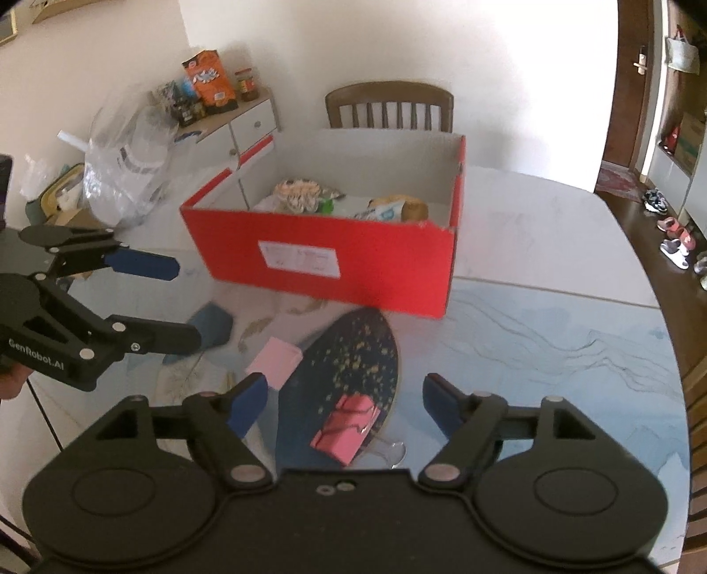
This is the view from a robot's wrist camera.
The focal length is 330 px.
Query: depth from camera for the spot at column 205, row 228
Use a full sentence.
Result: Relative to the camera, the spot at column 205, row 228 sits at a depth of 31.6 cm.
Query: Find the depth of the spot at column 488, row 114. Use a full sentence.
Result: The spot at column 488, row 114 is at a depth of 93.8 cm.
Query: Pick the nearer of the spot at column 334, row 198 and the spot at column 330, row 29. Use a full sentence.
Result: Looking at the spot at column 334, row 198 and the spot at column 330, row 29, the camera sits closer to the spot at column 334, row 198.
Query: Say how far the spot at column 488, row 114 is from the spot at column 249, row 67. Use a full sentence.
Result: The estimated distance from the spot at column 249, row 67 to the spot at column 488, row 114 is 93.1 cm.
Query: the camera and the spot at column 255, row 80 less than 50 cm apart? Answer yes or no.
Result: no
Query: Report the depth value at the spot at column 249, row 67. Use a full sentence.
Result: The spot at column 249, row 67 sits 102.6 cm from the camera.
